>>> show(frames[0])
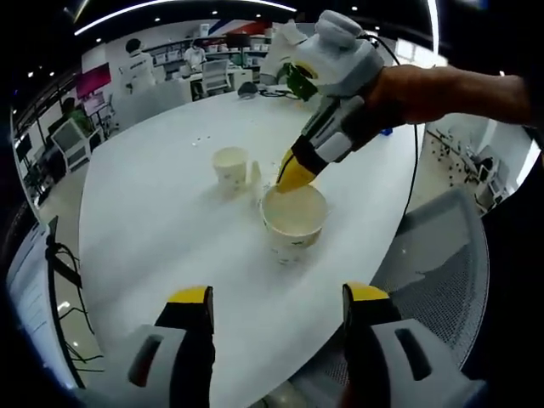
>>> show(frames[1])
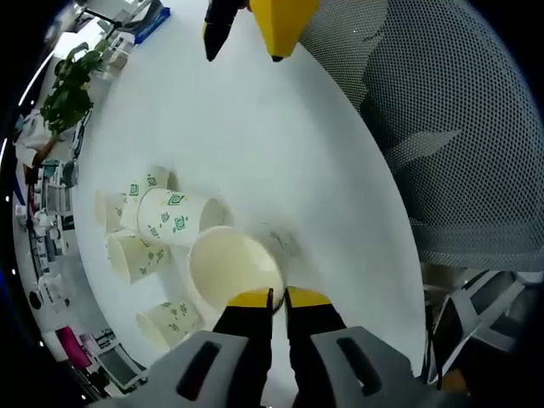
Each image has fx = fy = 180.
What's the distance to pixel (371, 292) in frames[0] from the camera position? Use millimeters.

89

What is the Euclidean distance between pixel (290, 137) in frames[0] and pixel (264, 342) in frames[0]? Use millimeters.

553

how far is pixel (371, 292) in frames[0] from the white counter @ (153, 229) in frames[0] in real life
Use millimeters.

365

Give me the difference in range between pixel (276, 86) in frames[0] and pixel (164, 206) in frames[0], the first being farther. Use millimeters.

848

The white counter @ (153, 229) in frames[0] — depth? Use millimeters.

295

